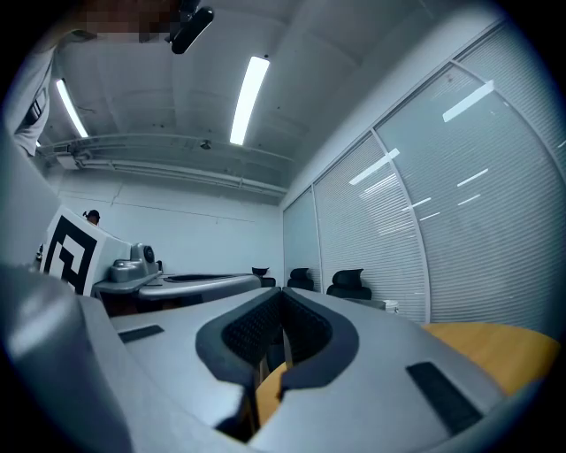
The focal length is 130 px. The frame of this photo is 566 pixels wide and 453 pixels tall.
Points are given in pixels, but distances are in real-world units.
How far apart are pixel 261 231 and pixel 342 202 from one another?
173.3 cm

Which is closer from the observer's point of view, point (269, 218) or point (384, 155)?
point (384, 155)

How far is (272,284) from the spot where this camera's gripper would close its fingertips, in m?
2.360

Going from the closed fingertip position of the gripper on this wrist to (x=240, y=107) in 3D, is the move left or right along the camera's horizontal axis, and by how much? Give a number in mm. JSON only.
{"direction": "left", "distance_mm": 474}

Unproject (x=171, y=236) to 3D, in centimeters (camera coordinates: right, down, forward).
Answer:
(-202.4, 24.4, 199.9)

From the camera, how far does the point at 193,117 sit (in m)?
1.837

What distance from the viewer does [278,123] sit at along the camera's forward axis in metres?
2.088

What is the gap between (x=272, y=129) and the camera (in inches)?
87.89

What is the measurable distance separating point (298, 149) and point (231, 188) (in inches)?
64.90

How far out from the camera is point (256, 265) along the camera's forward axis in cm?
237.5

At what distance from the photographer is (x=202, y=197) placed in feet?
8.070

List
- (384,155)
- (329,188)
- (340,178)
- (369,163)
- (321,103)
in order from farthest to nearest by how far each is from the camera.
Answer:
(321,103)
(329,188)
(340,178)
(369,163)
(384,155)

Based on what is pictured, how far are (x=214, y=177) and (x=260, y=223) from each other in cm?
125.1

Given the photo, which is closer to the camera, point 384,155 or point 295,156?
point 384,155

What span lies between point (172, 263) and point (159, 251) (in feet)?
1.103

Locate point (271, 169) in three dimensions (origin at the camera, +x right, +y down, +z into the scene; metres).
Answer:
(-0.274, -1.268, 3.002)

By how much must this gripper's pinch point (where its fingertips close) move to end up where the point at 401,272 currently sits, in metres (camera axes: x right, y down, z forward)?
(0.836, 0.296, 0.613)

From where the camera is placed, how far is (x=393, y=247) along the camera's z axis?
31.65 inches

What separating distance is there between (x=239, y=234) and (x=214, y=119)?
2274mm

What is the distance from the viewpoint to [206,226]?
7.596 feet

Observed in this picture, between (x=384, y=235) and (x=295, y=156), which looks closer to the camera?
(x=384, y=235)

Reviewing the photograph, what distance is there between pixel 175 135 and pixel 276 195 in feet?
7.005

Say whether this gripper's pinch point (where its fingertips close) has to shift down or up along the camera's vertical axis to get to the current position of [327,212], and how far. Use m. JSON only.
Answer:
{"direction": "up", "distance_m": 0.178}

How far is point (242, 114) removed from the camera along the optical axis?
4.181 ft

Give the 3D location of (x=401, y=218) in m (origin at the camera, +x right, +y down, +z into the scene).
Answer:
(0.857, -0.031, 0.778)

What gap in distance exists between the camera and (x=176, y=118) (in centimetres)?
175.5

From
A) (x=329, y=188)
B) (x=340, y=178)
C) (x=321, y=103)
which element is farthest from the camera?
(x=321, y=103)
